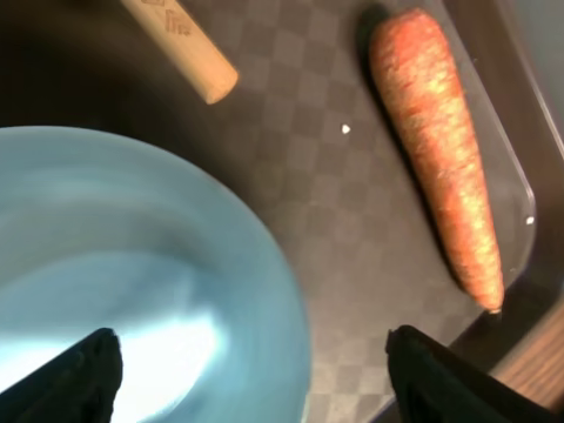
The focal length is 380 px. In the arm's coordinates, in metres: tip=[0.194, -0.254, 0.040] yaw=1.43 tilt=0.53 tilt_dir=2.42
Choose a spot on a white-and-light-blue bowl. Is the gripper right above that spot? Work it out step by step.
White-and-light-blue bowl: pixel (56, 234)
Going straight down, the gripper lands at: (218, 311)
Error right in the image ≈ -0.049 m
Error up in the image ≈ 0.026 m
Image right, in the arm's axes = (cos(yaw), sin(yaw)) = (cos(1.43), sin(1.43)) = (0.140, 0.990)
Image up, in the arm's axes = (-sin(yaw), cos(yaw)) = (-0.990, 0.140)
Move = error right * image right + error up * image up = -0.049 * (0.140, 0.990) + 0.026 * (-0.990, 0.140) = (-0.033, -0.045) m
Goal = tip + move = (0.194, -0.254) + (-0.033, -0.045) = (0.161, -0.299) m
Distance to move = sqrt((-0.033)^2 + (-0.045)^2) = 0.056 m
Lined up (within 0.02 m)? 0.056 >= 0.02, so no
